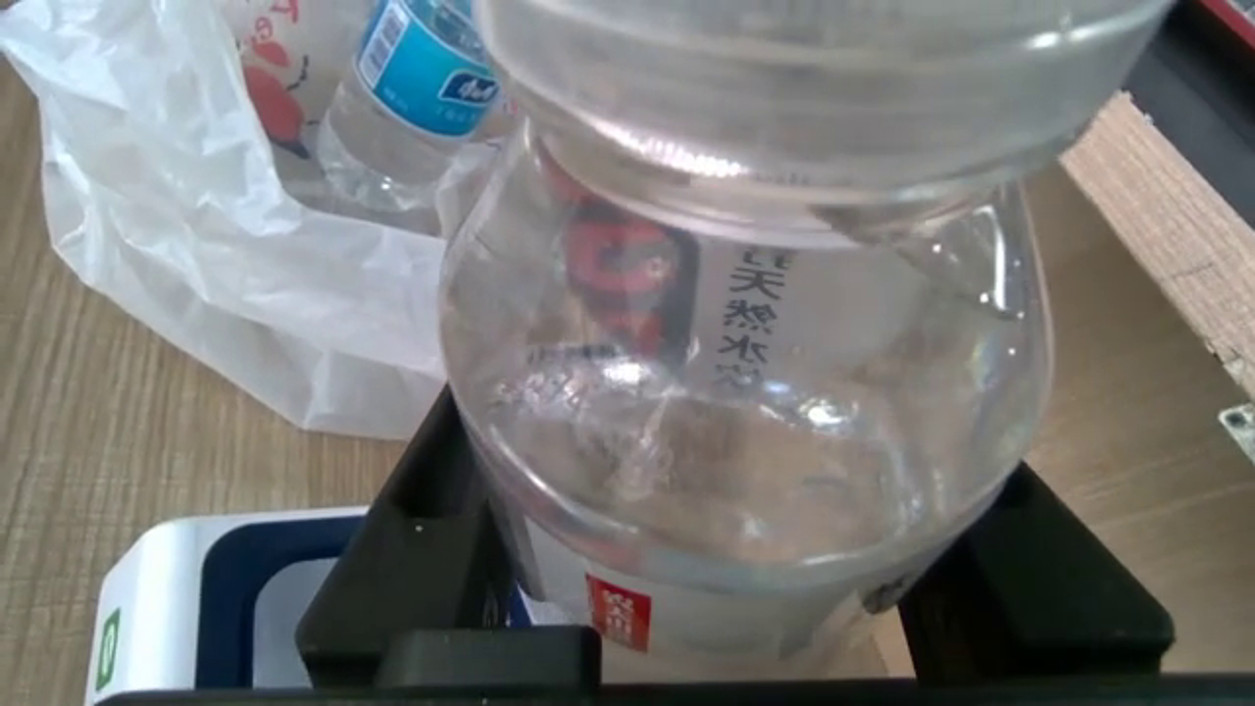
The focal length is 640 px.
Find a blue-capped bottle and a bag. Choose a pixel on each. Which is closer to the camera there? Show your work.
Blue-capped bottle: pixel (416, 95), depth ≈ 26.6 cm
Bag: pixel (285, 287), depth ≈ 19.5 cm
Compare the depths: 19.5 < 26.6
Answer: bag
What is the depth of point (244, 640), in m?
0.152
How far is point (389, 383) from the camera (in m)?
0.225
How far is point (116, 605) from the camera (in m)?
0.161
